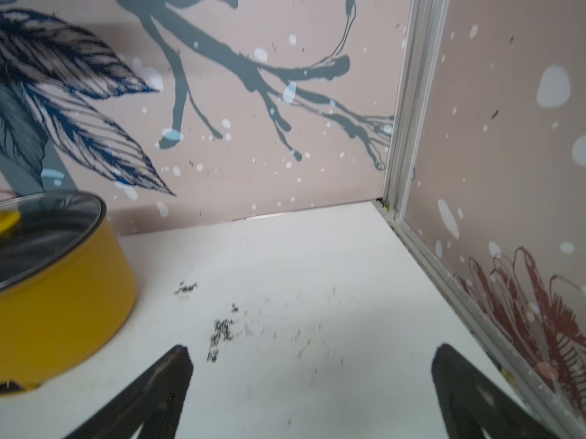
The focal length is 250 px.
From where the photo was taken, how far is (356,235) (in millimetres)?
425

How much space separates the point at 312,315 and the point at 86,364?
0.244 metres

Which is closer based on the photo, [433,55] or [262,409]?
[262,409]

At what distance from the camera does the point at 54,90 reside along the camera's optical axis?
1.214 ft

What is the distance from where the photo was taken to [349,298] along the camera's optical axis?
32.4 cm

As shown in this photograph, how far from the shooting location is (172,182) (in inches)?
18.08

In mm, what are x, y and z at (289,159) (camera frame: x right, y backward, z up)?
(-5, -471, 107)

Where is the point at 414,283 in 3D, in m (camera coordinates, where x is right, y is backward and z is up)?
(0.172, -0.336, -0.084)

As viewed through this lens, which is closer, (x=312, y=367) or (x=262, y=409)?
(x=262, y=409)

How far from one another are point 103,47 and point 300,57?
273mm

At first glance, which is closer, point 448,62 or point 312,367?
point 312,367

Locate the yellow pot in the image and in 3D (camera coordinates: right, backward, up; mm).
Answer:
(39, 304), at (-213, -225, -67)

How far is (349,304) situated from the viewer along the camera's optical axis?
31.7 cm

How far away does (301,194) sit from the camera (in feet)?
1.671

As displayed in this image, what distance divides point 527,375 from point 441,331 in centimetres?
10.6

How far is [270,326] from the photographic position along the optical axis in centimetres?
29.9

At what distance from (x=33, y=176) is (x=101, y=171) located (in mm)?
94

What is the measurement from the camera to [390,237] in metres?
0.416
